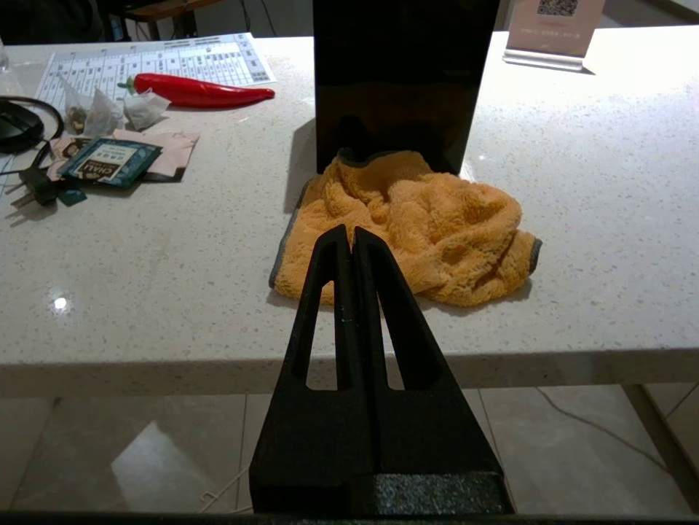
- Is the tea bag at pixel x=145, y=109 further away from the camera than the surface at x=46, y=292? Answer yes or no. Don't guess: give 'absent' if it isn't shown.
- yes
